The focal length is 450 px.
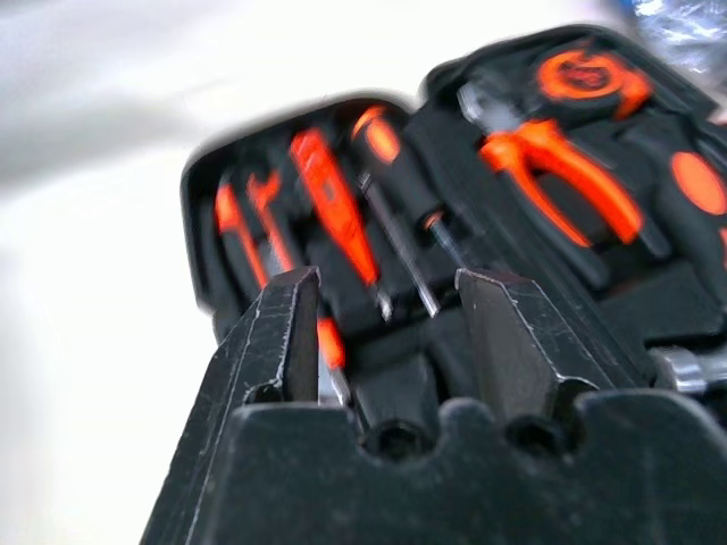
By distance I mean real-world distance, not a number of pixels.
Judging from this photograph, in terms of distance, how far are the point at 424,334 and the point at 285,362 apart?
0.14 m

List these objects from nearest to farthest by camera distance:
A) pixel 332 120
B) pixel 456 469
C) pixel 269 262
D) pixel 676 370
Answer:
pixel 456 469 < pixel 676 370 < pixel 269 262 < pixel 332 120

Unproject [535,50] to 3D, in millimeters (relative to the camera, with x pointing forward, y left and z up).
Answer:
(254, -102, 124)

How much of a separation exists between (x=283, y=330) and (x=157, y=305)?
18.1 centimetres

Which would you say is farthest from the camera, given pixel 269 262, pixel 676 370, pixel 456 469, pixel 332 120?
pixel 332 120

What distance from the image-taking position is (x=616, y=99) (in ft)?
0.75

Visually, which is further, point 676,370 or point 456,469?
point 676,370

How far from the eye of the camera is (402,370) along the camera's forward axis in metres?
0.19

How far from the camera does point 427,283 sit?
0.21 meters

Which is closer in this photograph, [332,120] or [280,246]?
[280,246]

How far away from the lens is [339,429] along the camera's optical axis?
62 mm

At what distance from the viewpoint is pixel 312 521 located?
0.161 ft

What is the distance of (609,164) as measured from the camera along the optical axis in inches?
8.23

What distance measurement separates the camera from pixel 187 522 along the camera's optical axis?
0.06 metres

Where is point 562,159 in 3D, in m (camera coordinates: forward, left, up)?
(0.213, -0.098, 0.052)

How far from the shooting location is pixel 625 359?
0.542 ft

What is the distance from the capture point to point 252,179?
243mm

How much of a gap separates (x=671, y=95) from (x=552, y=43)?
0.07m

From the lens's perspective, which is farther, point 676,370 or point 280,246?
point 280,246

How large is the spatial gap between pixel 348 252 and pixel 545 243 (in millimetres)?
89

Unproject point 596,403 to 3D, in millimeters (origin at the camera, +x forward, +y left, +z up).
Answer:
(64, -35, -19)

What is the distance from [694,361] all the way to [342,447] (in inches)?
6.77

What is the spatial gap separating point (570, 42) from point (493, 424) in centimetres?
26.6
